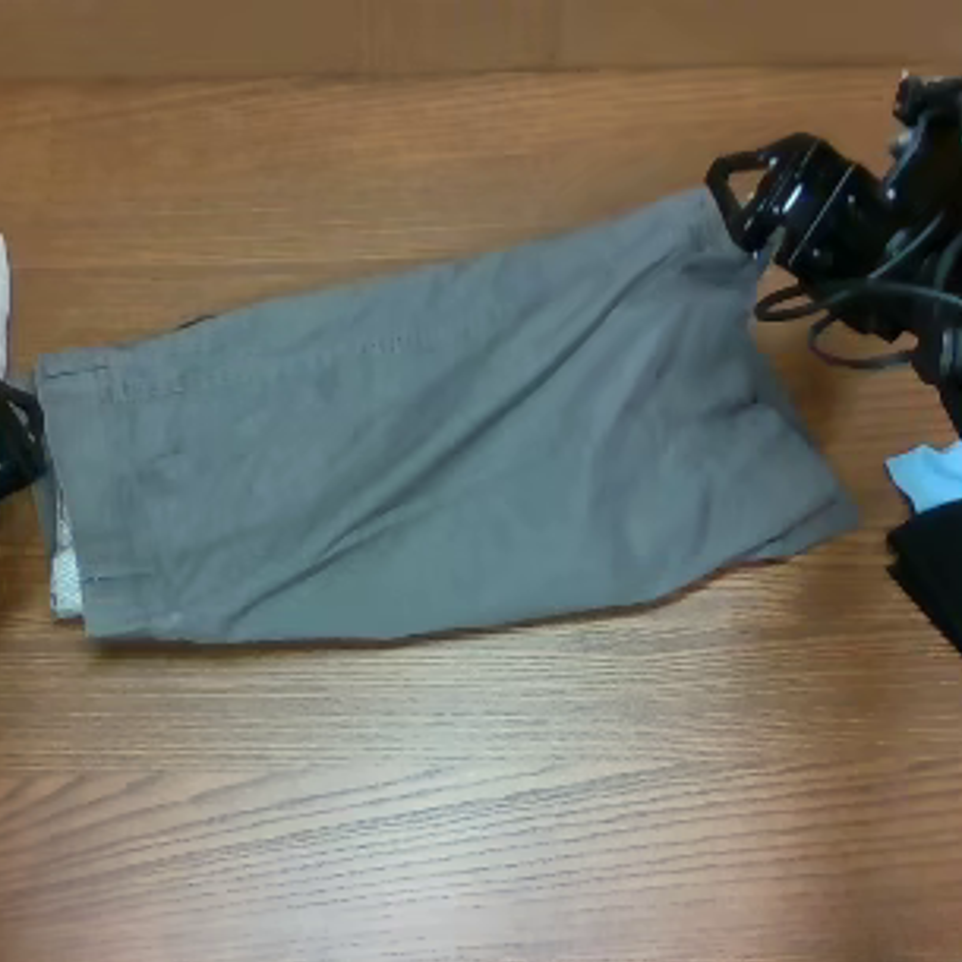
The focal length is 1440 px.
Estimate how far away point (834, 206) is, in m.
0.78
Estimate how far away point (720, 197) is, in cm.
83.7
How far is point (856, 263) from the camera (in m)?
0.78
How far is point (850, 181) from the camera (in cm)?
77.3
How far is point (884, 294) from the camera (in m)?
0.77
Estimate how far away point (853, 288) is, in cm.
78.7
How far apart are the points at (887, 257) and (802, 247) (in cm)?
4.4
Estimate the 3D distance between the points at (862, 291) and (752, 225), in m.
0.07
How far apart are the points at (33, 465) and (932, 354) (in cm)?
46.1
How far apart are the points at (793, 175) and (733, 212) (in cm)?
4.5
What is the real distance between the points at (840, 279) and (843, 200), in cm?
4.3
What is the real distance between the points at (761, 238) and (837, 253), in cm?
4.2
